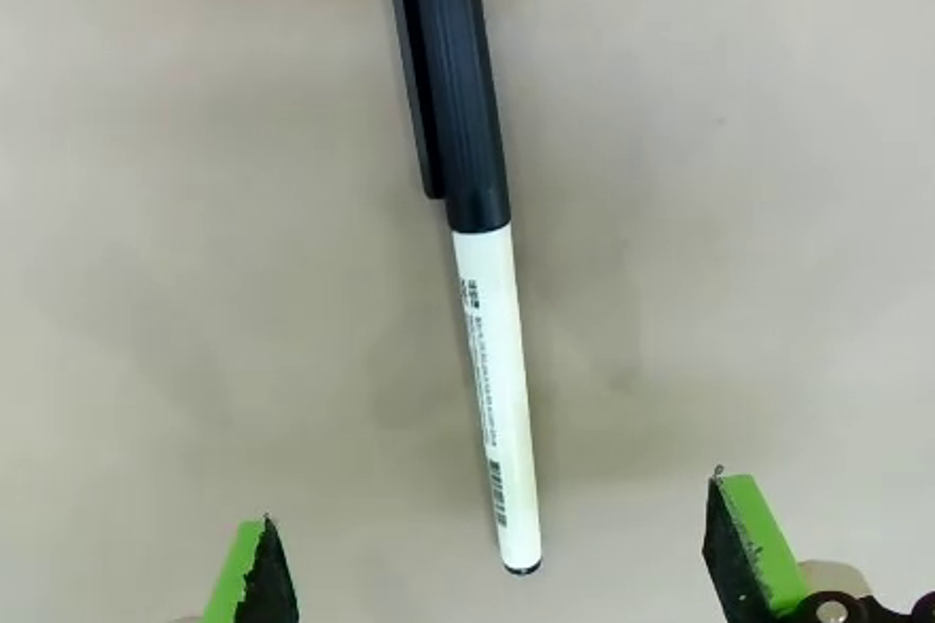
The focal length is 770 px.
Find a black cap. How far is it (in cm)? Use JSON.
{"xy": [437, 5], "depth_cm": 13.0}
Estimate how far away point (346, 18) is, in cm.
13.9
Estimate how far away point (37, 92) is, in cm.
14.4
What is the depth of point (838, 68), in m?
0.141
